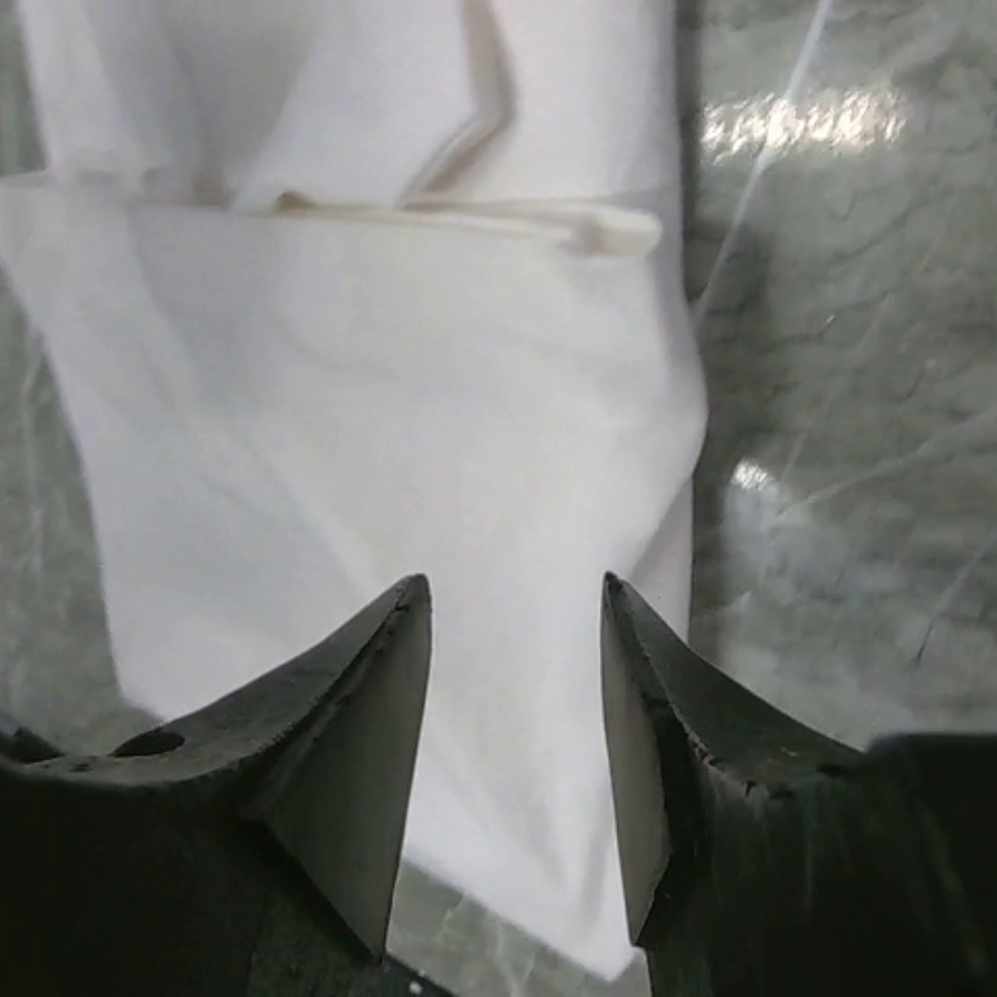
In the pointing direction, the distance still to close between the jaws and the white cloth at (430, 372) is 7.7 cm.
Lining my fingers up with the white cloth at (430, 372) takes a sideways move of 2.4 cm left.
